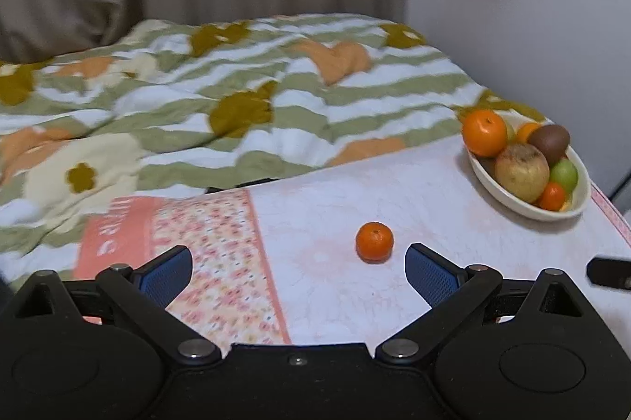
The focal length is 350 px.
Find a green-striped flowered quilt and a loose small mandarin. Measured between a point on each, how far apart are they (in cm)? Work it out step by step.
Green-striped flowered quilt: pixel (188, 107), depth: about 77.7 cm
Loose small mandarin: pixel (374, 241), depth: about 30.3 cm
Gap across the image: about 38.8 cm
Depth gap = 77.7 - 30.3 = 47.4 cm
Total distance = sqrt(gap across the image^2 + depth gap^2) = sqrt(38.8^2 + 47.4^2) = 61.3 cm
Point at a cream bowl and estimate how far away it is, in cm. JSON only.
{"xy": [578, 204], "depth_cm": 33.2}
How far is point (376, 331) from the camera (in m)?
0.27
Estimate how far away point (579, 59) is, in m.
0.67
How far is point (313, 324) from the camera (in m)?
0.27
